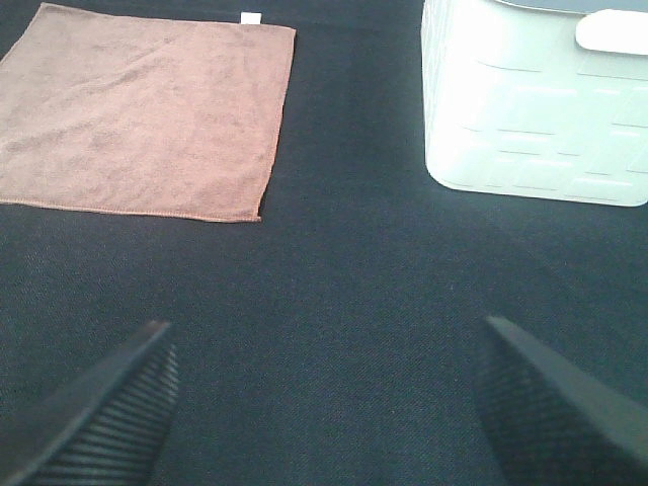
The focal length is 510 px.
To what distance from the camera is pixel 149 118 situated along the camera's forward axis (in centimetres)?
51.5

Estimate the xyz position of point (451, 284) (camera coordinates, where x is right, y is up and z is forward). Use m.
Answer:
(0.100, -0.046, 0.400)

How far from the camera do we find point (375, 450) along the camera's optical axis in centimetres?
32.5

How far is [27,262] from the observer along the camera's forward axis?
40.3cm

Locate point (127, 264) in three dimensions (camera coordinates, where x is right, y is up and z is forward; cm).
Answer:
(-15.7, -3.1, 40.5)

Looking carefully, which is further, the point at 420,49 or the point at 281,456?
the point at 420,49

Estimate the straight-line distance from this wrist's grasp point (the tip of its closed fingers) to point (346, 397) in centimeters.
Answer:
24.0

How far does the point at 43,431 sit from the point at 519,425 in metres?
0.083

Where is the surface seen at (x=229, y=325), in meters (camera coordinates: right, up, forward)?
(-0.070, -0.074, 0.373)

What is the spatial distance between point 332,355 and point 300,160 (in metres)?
0.197

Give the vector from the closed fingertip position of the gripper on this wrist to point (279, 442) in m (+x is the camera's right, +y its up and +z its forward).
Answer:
(-0.028, -0.108, 0.205)

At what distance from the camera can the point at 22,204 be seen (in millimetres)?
442

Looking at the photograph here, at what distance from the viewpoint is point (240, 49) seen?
1.908 ft

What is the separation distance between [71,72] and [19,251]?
0.235 meters

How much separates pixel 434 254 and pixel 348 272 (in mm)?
74

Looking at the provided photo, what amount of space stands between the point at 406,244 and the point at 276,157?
6.00 inches

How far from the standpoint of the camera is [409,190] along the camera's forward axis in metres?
0.459

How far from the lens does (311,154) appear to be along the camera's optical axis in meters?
0.485

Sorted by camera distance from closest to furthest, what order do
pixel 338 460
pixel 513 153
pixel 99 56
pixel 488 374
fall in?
pixel 488 374 → pixel 338 460 → pixel 513 153 → pixel 99 56

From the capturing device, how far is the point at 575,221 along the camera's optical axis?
1.451ft

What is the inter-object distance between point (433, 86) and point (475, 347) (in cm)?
23.3

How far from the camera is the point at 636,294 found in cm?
40.1

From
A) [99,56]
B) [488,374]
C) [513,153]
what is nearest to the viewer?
[488,374]

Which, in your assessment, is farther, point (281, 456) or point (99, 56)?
point (99, 56)

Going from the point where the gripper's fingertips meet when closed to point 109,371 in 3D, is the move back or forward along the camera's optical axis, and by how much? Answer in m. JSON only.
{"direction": "back", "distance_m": 0.029}

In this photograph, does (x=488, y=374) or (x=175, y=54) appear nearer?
(x=488, y=374)

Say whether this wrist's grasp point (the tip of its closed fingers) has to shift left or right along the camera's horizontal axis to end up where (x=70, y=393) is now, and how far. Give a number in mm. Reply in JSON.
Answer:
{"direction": "left", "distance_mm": 42}
